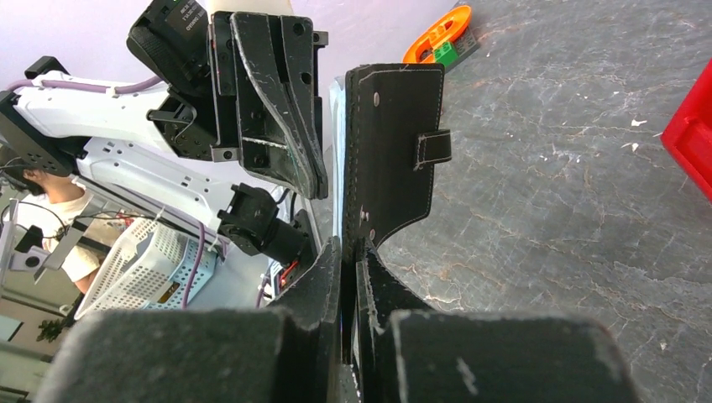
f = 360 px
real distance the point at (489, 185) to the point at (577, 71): 15.1cm
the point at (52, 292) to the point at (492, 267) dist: 578.2cm
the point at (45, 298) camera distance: 444.6cm
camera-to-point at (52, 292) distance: 448.0cm
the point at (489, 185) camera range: 38.9cm
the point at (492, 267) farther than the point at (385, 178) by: 19.7cm
